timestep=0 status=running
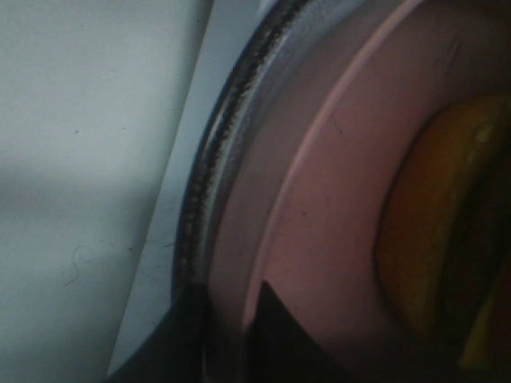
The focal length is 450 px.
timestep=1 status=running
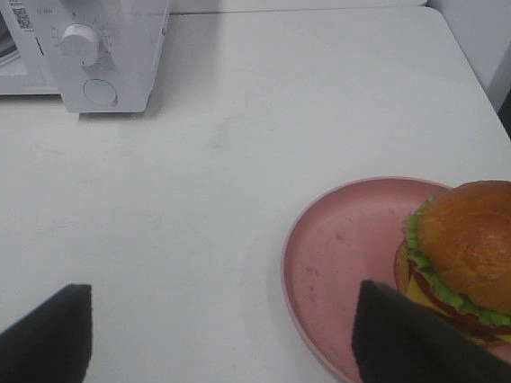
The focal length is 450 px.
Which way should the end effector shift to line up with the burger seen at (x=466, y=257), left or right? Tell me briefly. Going by the photo, right.
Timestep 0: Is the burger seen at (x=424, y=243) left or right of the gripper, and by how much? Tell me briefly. Just about 6.1 cm to the right.
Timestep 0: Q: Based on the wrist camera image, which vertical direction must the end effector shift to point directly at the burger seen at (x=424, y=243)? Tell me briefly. Up, in its own frame.
